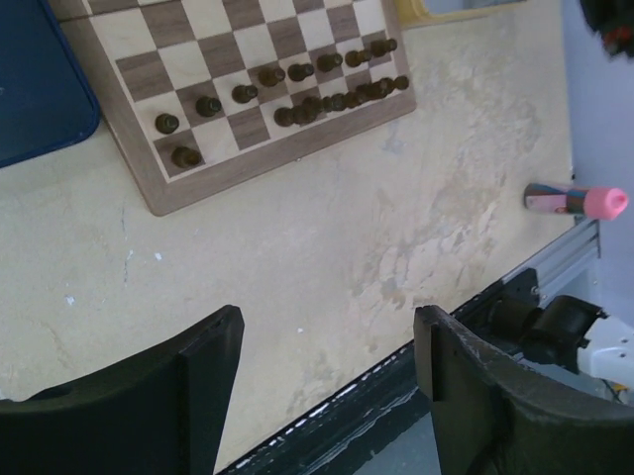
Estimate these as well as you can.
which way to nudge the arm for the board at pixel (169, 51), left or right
left
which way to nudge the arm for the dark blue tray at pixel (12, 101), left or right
left
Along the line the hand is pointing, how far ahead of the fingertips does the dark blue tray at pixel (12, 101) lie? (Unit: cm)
~18.3 cm
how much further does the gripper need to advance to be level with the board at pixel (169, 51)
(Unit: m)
~0.236 m
